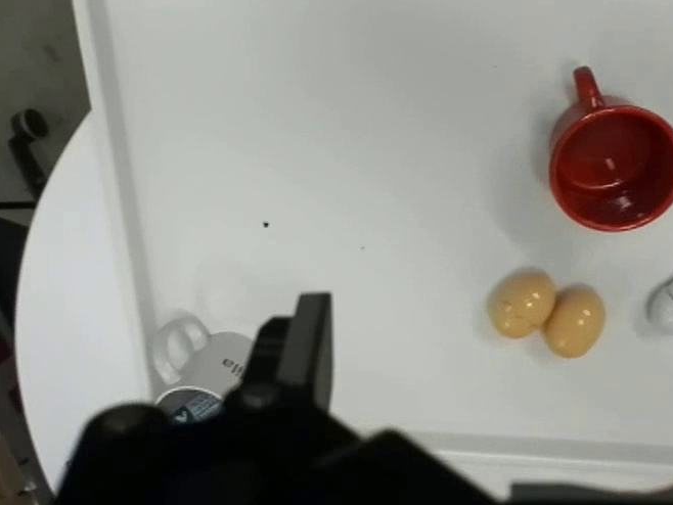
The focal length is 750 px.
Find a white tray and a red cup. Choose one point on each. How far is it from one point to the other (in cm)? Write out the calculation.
White tray: pixel (333, 89), depth ≈ 62.1 cm
Red cup: pixel (616, 145), depth ≈ 58.7 cm
Gap in the image plane ≈ 22.9 cm
Depth gap = 62.1 − 58.7 = 3.4 cm
Total distance = √(gap in the image plane² + depth gap²) = √(22.9² + 3.4²) = 23.2 cm
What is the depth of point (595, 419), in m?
0.690
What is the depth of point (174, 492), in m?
0.107
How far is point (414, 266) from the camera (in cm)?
66.4
